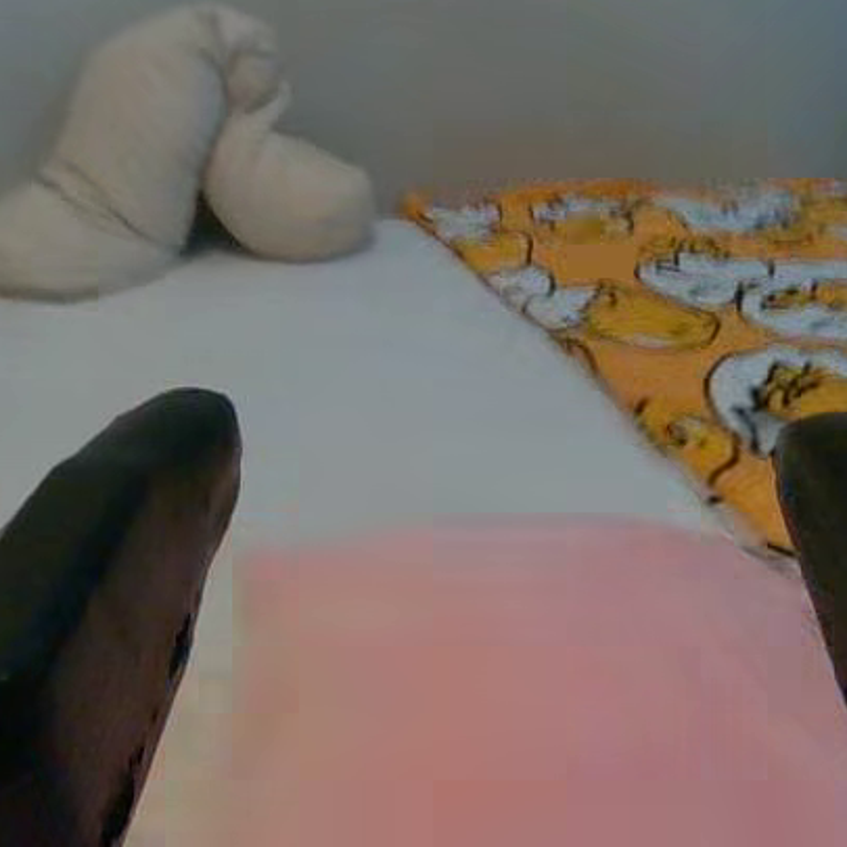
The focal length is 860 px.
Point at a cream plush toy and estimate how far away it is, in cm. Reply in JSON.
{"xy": [149, 159], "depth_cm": 97.5}
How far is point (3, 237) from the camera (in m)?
0.93
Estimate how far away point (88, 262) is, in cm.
94.4
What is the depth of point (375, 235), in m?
1.16
